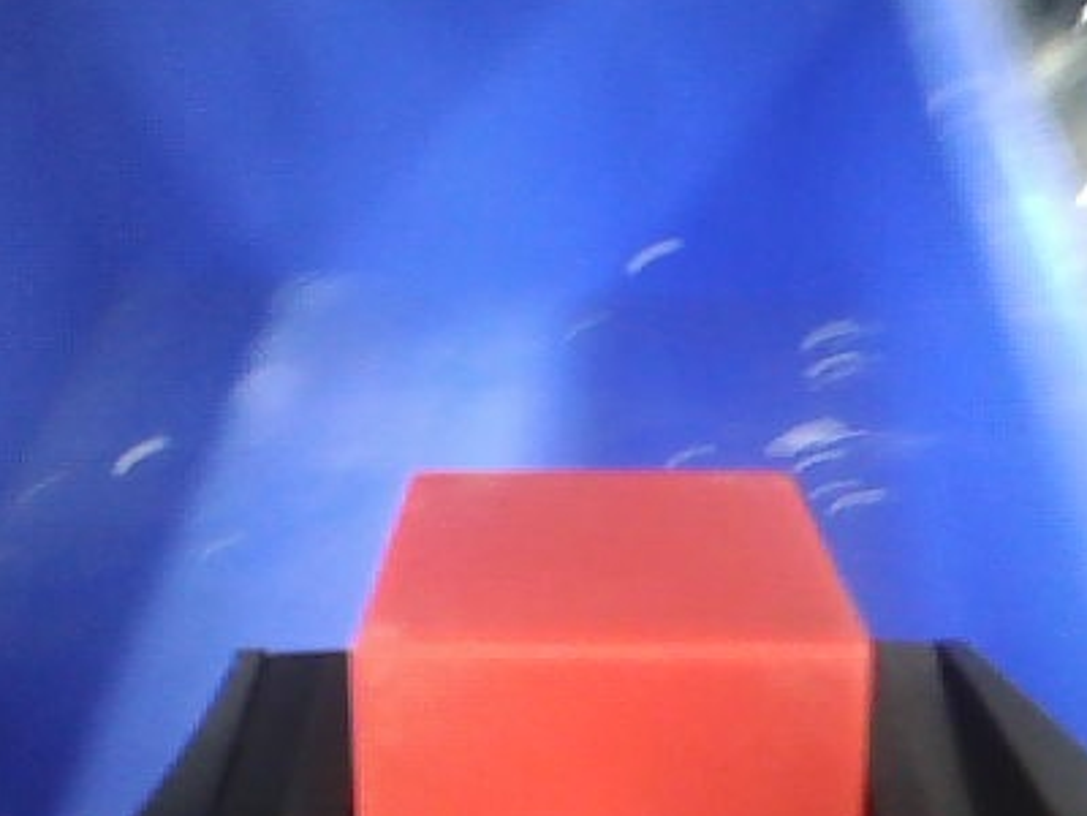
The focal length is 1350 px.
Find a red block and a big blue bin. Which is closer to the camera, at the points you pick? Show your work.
Red block: at (612, 665), depth ≈ 8.3 cm
Big blue bin: at (153, 235), depth ≈ 57.2 cm
Compare the depths: 8.3 < 57.2
Answer: red block
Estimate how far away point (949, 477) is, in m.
0.380
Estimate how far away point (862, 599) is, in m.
0.443
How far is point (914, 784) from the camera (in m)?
0.093
